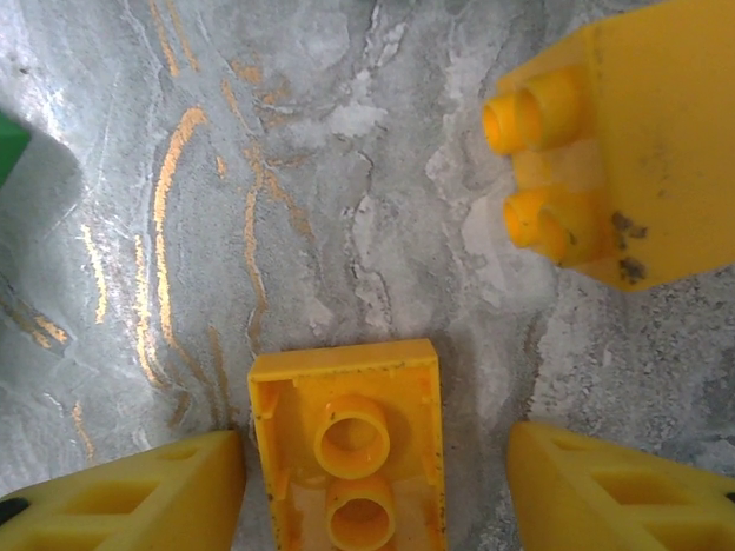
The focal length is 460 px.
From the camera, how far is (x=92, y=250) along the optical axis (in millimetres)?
83

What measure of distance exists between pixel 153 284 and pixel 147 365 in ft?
0.054

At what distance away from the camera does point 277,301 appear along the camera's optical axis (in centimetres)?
8.7

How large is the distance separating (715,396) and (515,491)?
48 mm

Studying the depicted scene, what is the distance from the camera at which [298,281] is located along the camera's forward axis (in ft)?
0.283

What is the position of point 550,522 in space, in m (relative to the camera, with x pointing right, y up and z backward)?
(0.029, -0.039, -0.072)

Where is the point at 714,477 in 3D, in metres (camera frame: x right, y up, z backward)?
(0.051, -0.030, -0.067)

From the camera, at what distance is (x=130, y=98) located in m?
0.078

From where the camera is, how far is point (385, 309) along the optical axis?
0.088 meters

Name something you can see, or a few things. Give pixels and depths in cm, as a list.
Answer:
- marbled grey tabletop (346, 167): 8.2 cm
- small orange plastic brick (350, 450): 8.4 cm

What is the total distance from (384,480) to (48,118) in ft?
0.286

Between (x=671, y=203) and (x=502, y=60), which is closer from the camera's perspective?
(x=671, y=203)

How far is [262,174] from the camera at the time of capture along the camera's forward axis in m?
0.082

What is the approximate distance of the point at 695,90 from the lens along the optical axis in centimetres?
5.1

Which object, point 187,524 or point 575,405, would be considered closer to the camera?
point 187,524

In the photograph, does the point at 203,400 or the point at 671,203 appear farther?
the point at 203,400

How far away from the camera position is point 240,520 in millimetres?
97
